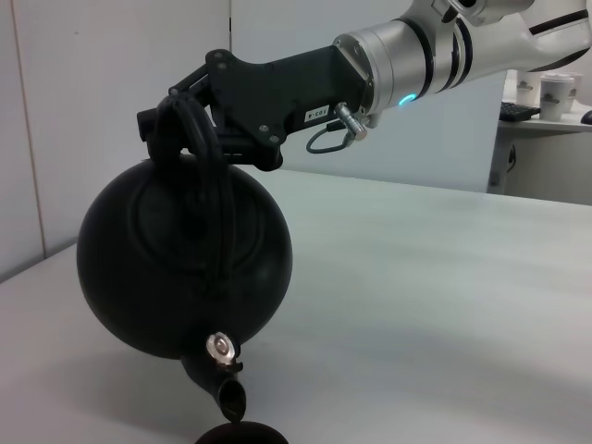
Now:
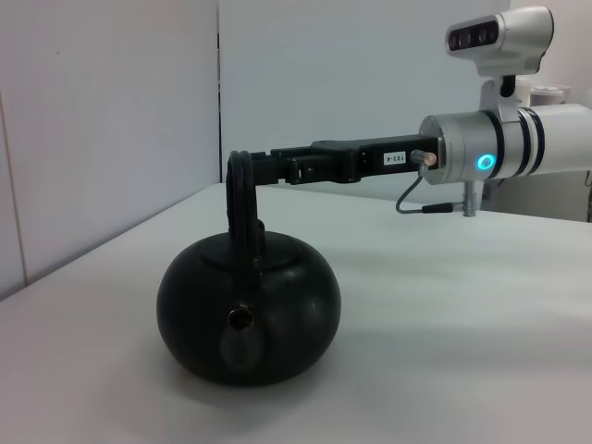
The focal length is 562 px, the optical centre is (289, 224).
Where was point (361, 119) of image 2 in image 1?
hidden
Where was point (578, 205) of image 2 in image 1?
[587, 193]
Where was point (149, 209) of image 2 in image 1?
hidden
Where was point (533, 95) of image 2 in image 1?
[542, 82]
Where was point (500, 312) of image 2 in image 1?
[501, 289]
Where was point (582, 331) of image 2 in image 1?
[580, 308]
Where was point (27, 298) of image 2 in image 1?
[46, 269]
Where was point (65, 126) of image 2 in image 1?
[82, 105]
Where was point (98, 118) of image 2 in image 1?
[114, 98]
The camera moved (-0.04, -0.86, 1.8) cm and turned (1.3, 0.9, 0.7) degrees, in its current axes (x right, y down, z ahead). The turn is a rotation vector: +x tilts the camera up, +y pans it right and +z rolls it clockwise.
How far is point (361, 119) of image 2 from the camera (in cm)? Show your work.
In image 1: hidden, so can't triangulate
Depth by eye ≈ 82.2 cm
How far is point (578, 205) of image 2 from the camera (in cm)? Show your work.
In image 1: (587, 193)
Lens distortion: small
Corrected for the turn = (587, 193) rotated by (-1.3, -0.9, -0.7) degrees = (575, 202)
Shift in x = 575 − 578 = -3 px, too small to triangulate
Depth by eye ≈ 173.9 cm
